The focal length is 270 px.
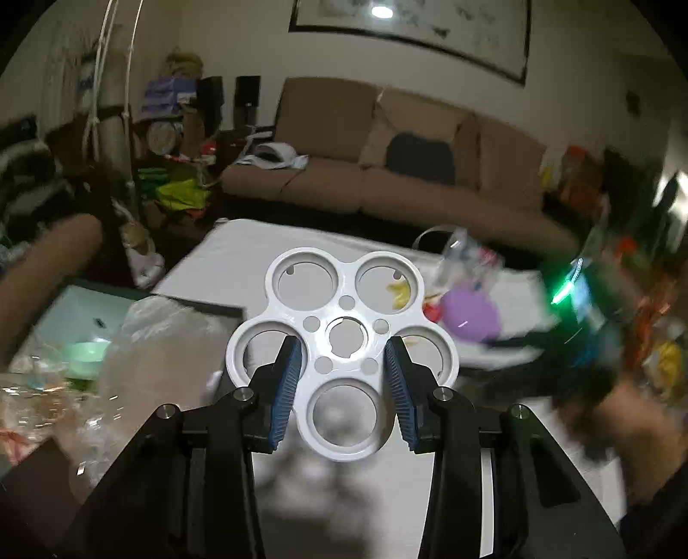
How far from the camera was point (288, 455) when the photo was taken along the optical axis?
227 mm

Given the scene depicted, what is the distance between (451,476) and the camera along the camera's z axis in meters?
0.05

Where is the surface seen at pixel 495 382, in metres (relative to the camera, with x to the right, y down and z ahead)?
(0.117, 0.079, 0.167)

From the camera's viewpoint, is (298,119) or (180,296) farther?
(298,119)

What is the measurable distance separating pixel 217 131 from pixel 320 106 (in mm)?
776

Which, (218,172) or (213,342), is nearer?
(213,342)

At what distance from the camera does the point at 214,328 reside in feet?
0.67

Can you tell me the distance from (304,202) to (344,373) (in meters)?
0.97

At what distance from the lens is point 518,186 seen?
1313 mm

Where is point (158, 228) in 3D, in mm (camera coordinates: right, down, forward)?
(-1097, -303, 1308)

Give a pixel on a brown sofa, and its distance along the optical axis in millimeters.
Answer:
[387,172], 1267 millimeters

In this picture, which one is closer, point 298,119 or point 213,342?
point 213,342

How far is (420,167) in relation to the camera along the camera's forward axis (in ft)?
4.09

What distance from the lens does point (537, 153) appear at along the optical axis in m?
1.25

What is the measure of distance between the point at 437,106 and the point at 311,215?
100.9 cm

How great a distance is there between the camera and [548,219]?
1.26 meters

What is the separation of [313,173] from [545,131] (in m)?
1.82

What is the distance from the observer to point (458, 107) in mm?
1304

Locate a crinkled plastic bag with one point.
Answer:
(163, 335)
